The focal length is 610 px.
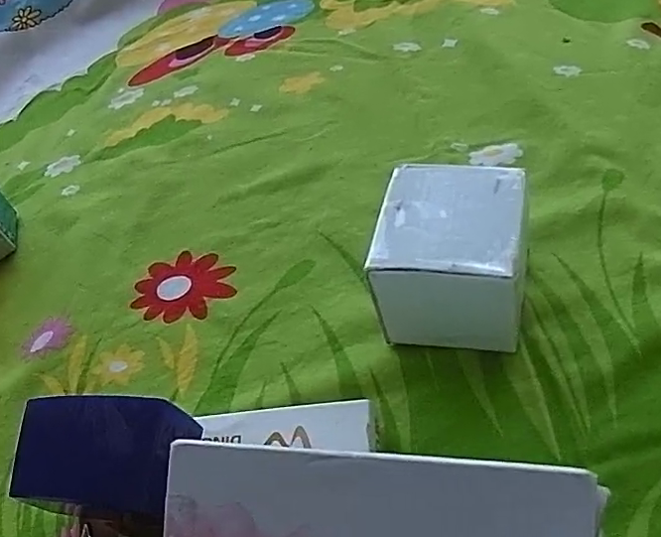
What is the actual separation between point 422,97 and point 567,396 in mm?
153

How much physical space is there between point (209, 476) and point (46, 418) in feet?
0.197

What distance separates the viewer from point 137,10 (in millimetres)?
404

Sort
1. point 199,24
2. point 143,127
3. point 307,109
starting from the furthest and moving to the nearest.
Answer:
point 199,24
point 143,127
point 307,109

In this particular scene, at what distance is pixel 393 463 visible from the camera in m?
0.111

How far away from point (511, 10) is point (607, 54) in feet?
0.203

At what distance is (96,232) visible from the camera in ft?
0.830

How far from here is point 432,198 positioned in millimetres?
174

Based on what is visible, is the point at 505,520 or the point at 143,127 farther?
the point at 143,127

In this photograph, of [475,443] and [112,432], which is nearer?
[112,432]

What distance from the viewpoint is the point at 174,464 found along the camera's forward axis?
0.122 metres

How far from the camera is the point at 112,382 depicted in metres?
0.201

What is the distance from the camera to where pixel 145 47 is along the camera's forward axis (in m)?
0.362

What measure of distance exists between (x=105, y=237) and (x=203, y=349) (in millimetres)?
83

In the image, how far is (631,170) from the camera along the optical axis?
21.8 centimetres

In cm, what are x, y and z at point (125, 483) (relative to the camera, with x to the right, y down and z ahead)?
(-4.9, 4.8, 13.2)

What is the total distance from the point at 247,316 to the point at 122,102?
18.4 centimetres

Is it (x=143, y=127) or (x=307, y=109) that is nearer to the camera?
(x=307, y=109)

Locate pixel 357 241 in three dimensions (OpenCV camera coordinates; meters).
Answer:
(0.009, -0.009, 0.215)

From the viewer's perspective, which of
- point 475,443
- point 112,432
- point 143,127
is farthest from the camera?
point 143,127

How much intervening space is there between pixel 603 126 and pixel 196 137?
0.583 ft

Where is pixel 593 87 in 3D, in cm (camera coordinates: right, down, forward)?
(11.4, -8.9, 25.4)

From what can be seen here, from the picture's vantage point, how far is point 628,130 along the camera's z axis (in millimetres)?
233
